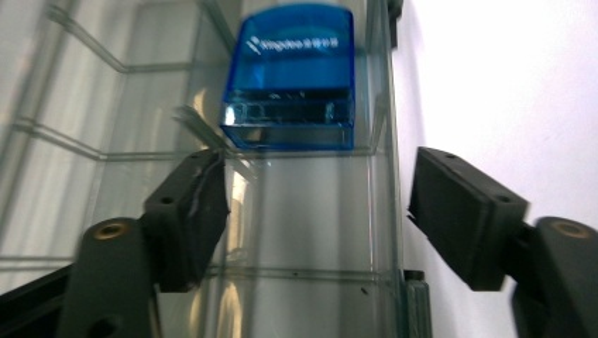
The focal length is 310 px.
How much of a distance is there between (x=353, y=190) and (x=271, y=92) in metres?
0.05

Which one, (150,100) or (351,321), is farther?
(150,100)

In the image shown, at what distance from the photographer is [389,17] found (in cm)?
12.0

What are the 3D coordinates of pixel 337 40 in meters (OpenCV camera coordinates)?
(0.015, -0.051, 0.119)

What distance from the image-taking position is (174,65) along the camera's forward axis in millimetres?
157

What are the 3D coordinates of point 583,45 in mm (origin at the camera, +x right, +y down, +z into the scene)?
(118, -51, 126)

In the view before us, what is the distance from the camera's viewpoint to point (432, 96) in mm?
130

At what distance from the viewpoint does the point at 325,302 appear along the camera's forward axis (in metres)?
0.11

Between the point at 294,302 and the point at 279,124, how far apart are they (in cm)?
6.6

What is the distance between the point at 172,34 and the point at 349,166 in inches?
4.74

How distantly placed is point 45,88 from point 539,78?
9.57 inches

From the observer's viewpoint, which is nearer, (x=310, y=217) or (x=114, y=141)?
(x=310, y=217)

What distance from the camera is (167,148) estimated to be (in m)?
0.14

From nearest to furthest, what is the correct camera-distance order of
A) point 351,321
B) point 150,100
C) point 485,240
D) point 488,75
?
1. point 485,240
2. point 351,321
3. point 488,75
4. point 150,100

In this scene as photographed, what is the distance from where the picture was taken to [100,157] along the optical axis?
14.5 centimetres

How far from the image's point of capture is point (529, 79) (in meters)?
0.12

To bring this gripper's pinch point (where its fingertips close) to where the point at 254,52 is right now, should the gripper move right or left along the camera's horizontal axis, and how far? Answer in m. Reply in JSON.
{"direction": "left", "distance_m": 0.028}

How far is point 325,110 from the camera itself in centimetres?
11.1

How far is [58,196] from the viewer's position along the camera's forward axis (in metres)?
0.14

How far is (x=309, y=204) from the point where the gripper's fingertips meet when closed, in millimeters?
18

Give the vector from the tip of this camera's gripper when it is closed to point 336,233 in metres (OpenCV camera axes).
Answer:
(0.005, 0.023, 0.007)

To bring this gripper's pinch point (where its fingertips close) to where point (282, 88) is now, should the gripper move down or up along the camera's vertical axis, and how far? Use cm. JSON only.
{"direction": "up", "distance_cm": 3.3}

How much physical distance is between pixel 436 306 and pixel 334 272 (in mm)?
37

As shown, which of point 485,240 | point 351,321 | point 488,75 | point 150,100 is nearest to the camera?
point 485,240

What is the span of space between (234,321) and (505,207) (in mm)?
97

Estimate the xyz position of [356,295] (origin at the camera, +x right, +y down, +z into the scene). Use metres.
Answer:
(0.021, 0.046, 0.111)
